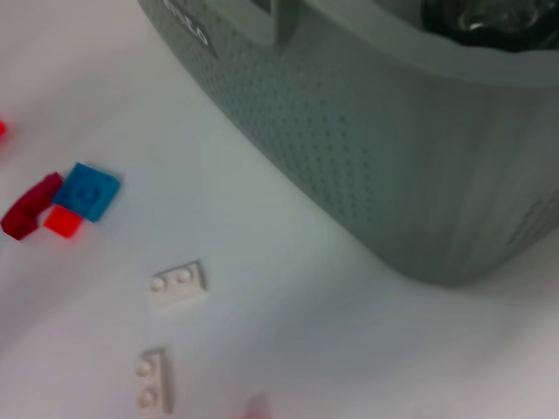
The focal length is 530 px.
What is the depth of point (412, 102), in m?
0.14
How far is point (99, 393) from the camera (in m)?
0.30
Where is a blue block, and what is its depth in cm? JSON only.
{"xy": [88, 189], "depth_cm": 34.7}
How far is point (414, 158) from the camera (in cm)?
16.4
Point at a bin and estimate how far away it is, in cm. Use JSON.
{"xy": [420, 135], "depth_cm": 15.0}
